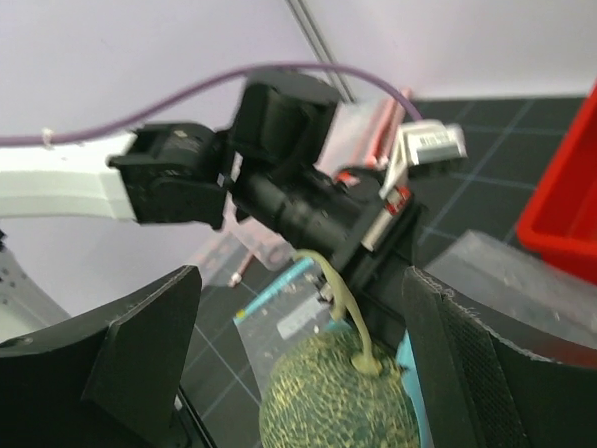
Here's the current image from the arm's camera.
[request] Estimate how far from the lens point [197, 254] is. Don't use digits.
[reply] eighty-five centimetres
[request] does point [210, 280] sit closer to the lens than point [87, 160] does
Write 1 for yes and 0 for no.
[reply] 0
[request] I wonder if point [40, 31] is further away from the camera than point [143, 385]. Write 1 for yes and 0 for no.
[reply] 1
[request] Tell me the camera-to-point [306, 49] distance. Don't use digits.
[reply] ninety-two centimetres
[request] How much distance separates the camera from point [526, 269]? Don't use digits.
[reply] forty centimetres
